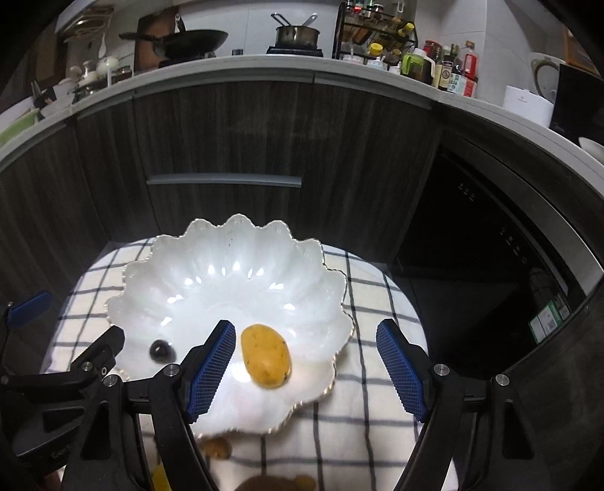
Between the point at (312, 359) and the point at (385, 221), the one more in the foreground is the point at (312, 359).
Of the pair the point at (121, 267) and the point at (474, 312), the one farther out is the point at (474, 312).
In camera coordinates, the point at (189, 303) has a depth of 29 cm.
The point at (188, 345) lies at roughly 24 cm from the camera.
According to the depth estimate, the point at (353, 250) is 91 cm from the camera.
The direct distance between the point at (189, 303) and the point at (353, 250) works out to 72 cm.
